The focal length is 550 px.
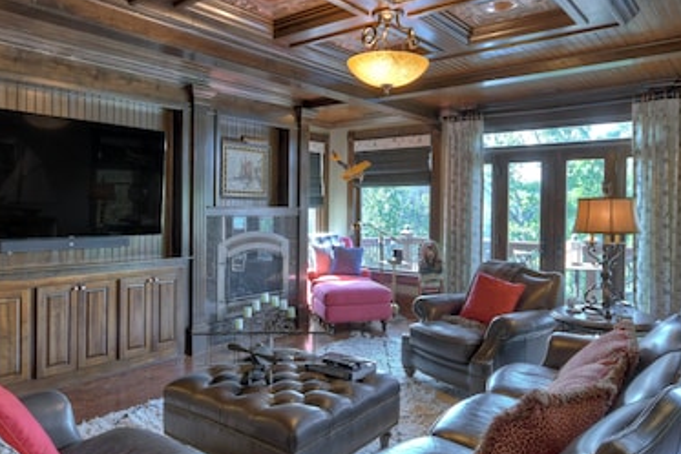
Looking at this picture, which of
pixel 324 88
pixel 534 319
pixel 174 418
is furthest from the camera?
pixel 324 88

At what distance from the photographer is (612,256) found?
4355mm

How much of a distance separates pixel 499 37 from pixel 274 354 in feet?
8.82

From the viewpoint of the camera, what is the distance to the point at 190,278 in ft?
17.1

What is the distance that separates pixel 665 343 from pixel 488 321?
2.05m

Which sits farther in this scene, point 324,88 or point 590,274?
point 590,274

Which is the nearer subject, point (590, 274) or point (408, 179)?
point (590, 274)

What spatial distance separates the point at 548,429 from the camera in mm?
1606

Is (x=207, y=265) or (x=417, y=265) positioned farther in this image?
(x=417, y=265)

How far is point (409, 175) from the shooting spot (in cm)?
736

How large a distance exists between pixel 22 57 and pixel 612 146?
558cm

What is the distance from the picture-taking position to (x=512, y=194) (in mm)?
6543

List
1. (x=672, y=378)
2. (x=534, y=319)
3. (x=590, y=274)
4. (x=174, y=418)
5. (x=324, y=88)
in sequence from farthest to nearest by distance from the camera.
(x=590, y=274), (x=324, y=88), (x=534, y=319), (x=174, y=418), (x=672, y=378)

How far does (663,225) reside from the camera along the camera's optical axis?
17.1 ft

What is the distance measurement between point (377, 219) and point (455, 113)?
1.97m

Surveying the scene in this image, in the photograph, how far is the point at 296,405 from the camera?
2.55 m

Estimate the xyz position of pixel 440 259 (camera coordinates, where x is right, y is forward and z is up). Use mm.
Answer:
(1199, 6660, -383)

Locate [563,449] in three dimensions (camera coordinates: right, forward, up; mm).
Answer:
(636, 1628, -635)

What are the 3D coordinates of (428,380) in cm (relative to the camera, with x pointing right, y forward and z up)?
(68, 436, -119)

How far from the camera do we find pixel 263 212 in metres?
5.99

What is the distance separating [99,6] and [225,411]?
2.46 metres

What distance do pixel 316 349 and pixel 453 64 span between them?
2964 millimetres

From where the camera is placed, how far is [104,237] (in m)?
4.51
